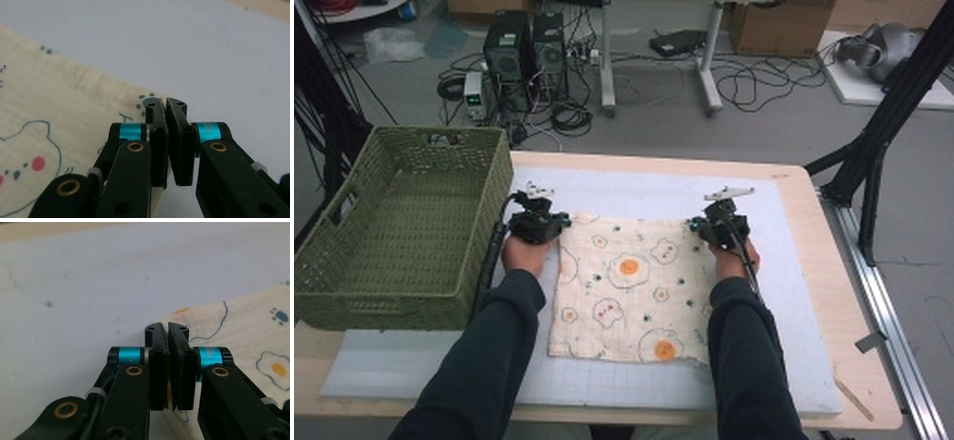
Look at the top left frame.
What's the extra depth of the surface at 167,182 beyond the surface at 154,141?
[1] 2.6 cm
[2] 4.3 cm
[1] 2.6 cm
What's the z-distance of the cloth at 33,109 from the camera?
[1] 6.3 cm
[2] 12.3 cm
[2] 12.3 cm
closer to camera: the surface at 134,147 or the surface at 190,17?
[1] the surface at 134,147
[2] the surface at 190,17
[1] the surface at 134,147
